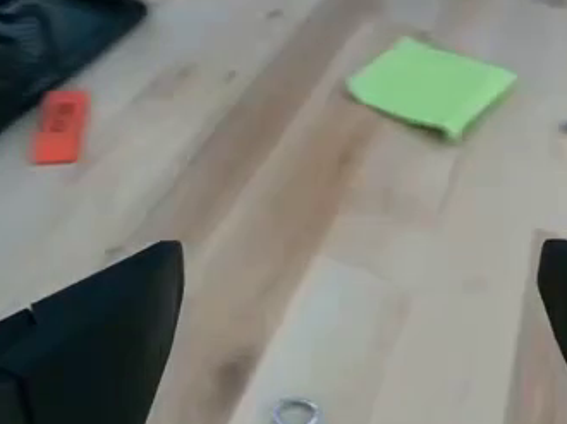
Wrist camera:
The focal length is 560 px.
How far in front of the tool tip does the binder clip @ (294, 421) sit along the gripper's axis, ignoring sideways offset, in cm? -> approximately 5.4 centimeters
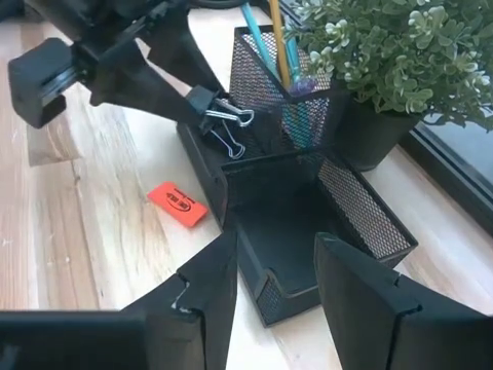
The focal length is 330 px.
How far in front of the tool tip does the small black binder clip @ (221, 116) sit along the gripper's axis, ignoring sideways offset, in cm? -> approximately 19.2 centimeters
